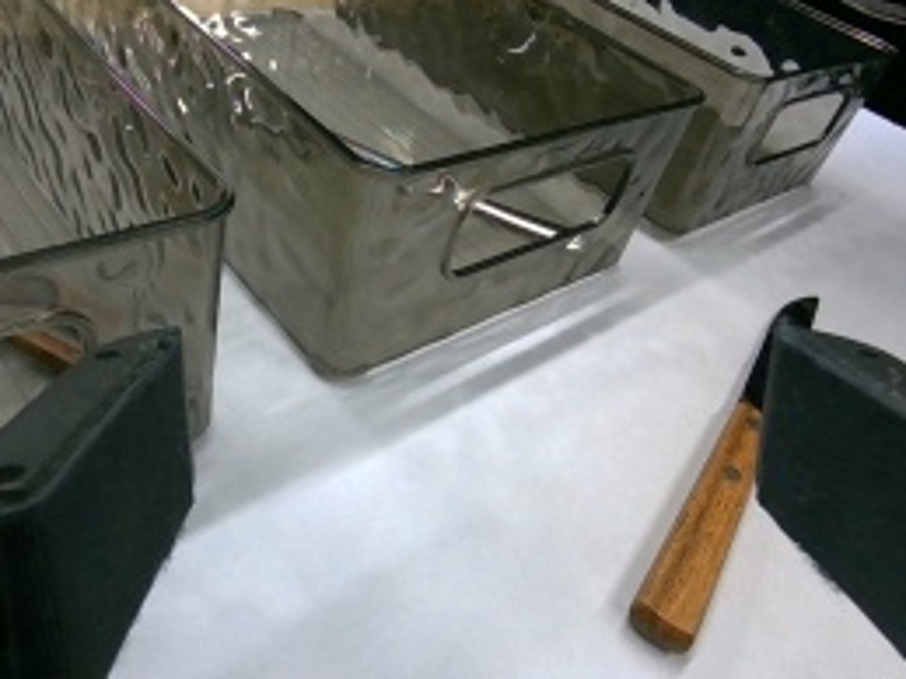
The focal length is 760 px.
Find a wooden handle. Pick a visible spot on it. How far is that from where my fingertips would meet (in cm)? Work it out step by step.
Where the fingertips would meet: at (480, 366), depth ≈ 11.4 cm
Wooden handle: at (669, 603), depth ≈ 18.6 cm
Ahead = object depth - fingertip depth = 18.6 - 11.4 = 7.2 cm
Right of the fingertips ≈ 5.3 cm
Down from the fingertips ≈ 6.3 cm
Total distance = √(ahead² + right² + down²) = √(7.2² + 5.3² + 6.3²) = 10.9 cm
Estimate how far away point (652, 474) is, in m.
0.232
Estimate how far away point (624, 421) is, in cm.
24.7
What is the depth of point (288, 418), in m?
0.218
